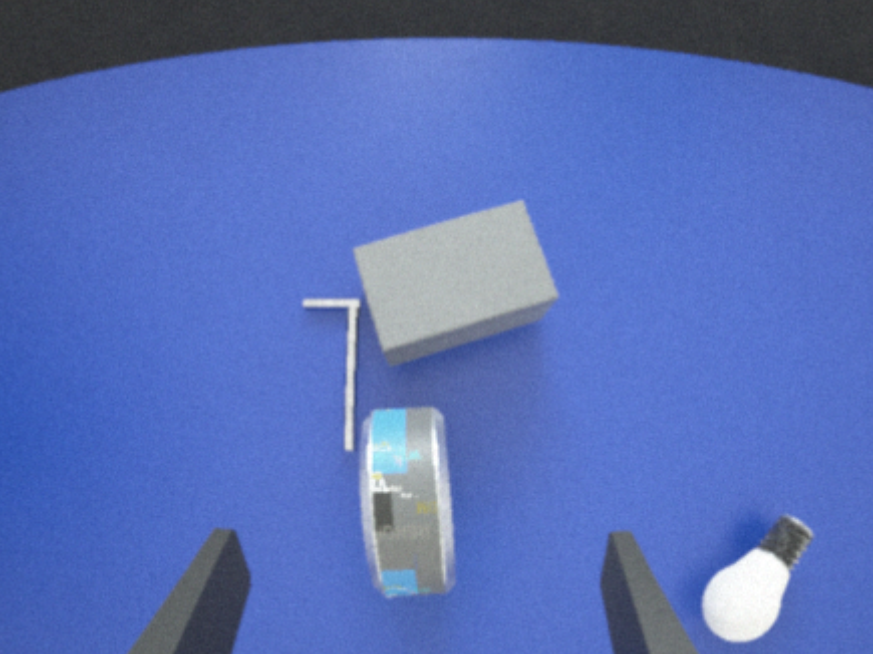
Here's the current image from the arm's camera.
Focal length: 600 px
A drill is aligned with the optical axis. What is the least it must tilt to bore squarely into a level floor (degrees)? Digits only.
12
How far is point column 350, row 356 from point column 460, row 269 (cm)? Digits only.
7.9
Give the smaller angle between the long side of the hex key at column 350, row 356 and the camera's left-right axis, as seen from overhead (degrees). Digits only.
89
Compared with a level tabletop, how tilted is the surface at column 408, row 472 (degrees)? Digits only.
21
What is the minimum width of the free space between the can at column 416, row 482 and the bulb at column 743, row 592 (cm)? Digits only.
13.8
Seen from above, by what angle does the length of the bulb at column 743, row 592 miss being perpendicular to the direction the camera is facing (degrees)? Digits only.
46
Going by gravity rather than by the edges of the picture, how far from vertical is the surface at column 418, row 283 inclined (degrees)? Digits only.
90
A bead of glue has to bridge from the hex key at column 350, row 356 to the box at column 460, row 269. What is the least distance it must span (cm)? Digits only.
0.5
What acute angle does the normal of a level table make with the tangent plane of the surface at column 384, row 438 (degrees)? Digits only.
46
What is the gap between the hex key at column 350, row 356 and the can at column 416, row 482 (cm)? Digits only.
1.4
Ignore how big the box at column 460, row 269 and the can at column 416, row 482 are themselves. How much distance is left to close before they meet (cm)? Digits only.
2.6
